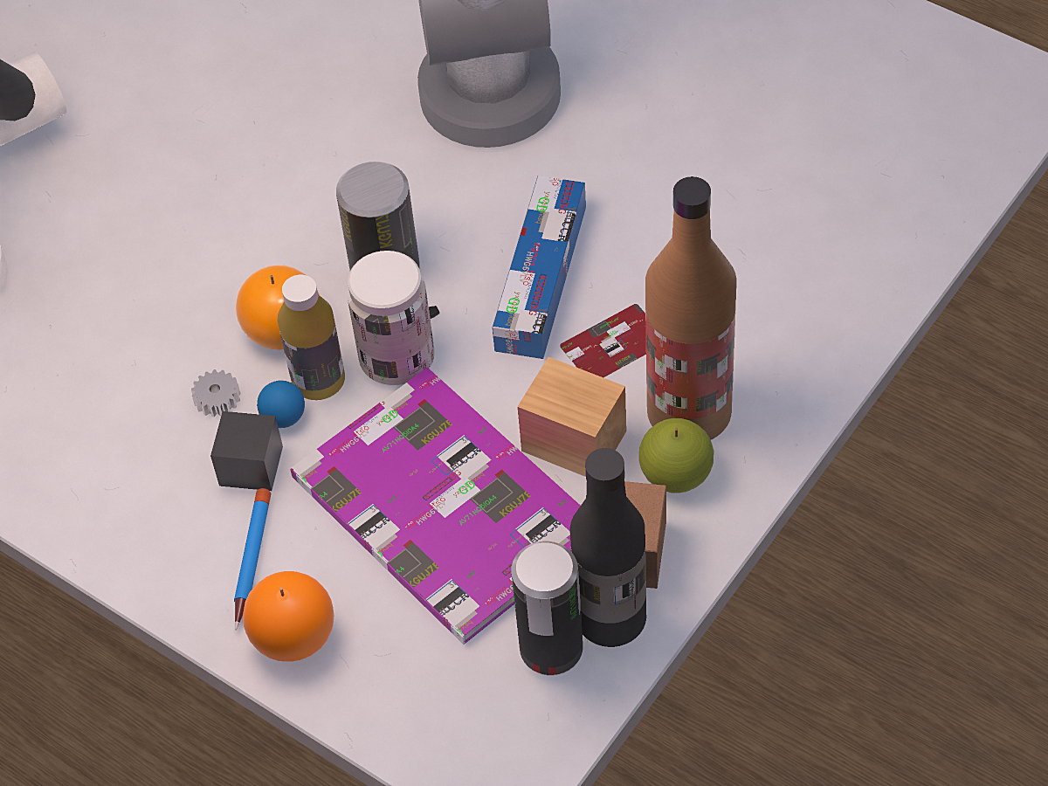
1. Checking: how far is the block @ (570, 415) from my camera right now?
198 cm
2. Quick one: depth of the surface at (252, 560)?
197 cm
3. How much is the distance from the block @ (570, 415) to the can @ (375, 211)?
26 cm
4. What's the z-distance of the cube @ (246, 451) from the camera?
200 cm
5. How far away from the viewer does the can @ (375, 211) sit?
205 cm
6. What's the depth to the bottle @ (691, 319)?
189 cm
7. What's the z-distance of the surface at (62, 232) from the camera?
222 cm
8. For this image, is the camera closer to the surface at (105, 182) or not, when compared with the surface at (404, 632)?
no
